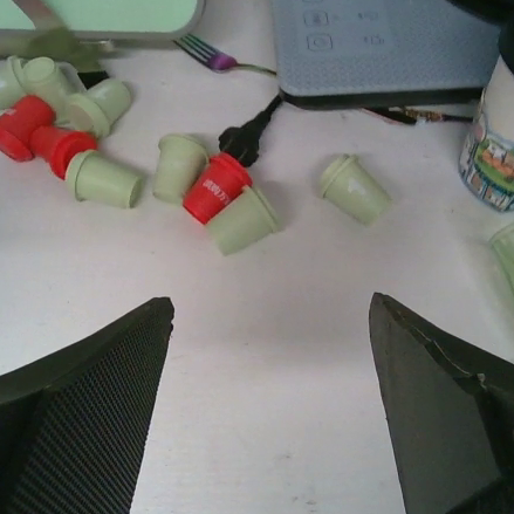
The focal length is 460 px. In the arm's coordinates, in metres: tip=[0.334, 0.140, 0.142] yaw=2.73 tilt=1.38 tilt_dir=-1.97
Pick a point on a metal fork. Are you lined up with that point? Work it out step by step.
Metal fork: at (211, 57)
Where the gripper would land if it went straight down: (272, 396)
Error right in the picture ≈ -0.049 m
Error up in the picture ≈ 0.265 m
Picture right, in the arm's axes = (cos(yaw), sin(yaw)) = (cos(2.73), sin(2.73)) = (-0.916, 0.400)
Picture up, in the arm's axes = (-sin(yaw), cos(yaw)) = (-0.400, -0.916)
Move = error right * picture right + error up * picture up = -0.049 * (-0.916, 0.400) + 0.265 * (-0.400, -0.916) = (-0.061, -0.262) m
New position = tip + move = (0.334, 0.140) + (-0.061, -0.262) = (0.273, -0.122) m
Length of the move = sqrt((-0.061)^2 + (-0.262)^2) = 0.269 m
Lined up (within 0.02 m)? 0.269 >= 0.02, so no
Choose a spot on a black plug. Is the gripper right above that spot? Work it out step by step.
Black plug: at (239, 141)
Where the gripper would land if it went straight down: (272, 396)
Error right in the picture ≈ -0.022 m
Error up in the picture ≈ 0.167 m
Picture right, in the arm's axes = (cos(yaw), sin(yaw)) = (cos(2.73), sin(2.73)) = (-0.916, 0.400)
Picture up, in the arm's axes = (-sin(yaw), cos(yaw)) = (-0.400, -0.916)
Move = error right * picture right + error up * picture up = -0.022 * (-0.916, 0.400) + 0.167 * (-0.400, -0.916) = (-0.047, -0.162) m
New position = tip + move = (0.334, 0.140) + (-0.047, -0.162) = (0.287, -0.022) m
Length of the move = sqrt((-0.047)^2 + (-0.162)^2) = 0.169 m
Lined up (within 0.02 m)? 0.169 >= 0.02, so no
